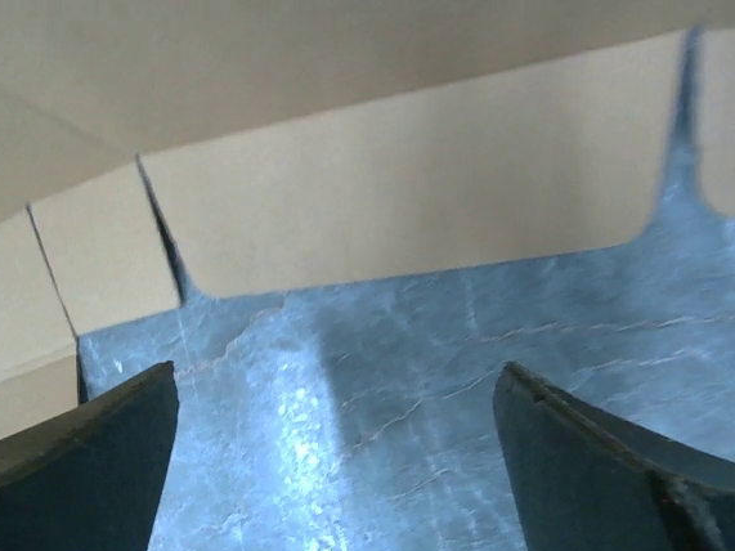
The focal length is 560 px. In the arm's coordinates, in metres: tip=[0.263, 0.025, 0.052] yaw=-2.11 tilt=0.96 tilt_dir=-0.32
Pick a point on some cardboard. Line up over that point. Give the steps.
Cardboard: pixel (95, 222)
Going straight down, the gripper lands at: (376, 364)
Error right in the image ≈ -0.119 m
Error up in the image ≈ 0.056 m
Image right, in the arm's axes = (cos(yaw), sin(yaw)) = (cos(-2.11), sin(-2.11)) = (-0.513, -0.858)
Image up, in the arm's axes = (-sin(yaw), cos(yaw)) = (0.858, -0.513)
Move = error right × image right + error up × image up = -0.119 × (-0.513, -0.858) + 0.056 × (0.858, -0.513) = (0.109, 0.073) m
Goal = tip + move = (0.263, 0.025) + (0.109, 0.073) = (0.372, 0.098) m
Distance to move = √(0.109² + 0.073²) = 0.131 m
Lined up before moving (within 0.02 m)? 0.131 ≥ 0.02, so no
